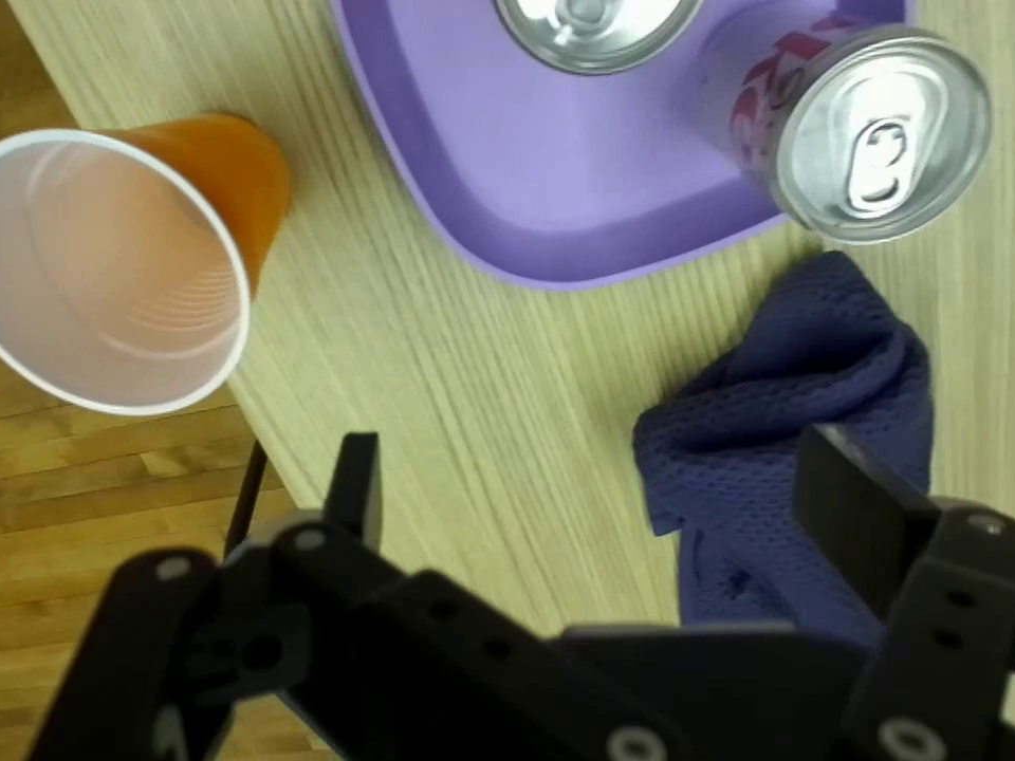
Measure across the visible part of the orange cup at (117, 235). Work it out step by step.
Physical size ≈ 8.9 cm
Endpoints: (108, 132), (135, 415)
Apparent size = √((135 - 108)² + (415 - 132)²) = 284 px
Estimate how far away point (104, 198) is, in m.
0.280
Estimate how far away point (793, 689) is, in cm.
8.8
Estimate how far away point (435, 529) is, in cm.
41.7
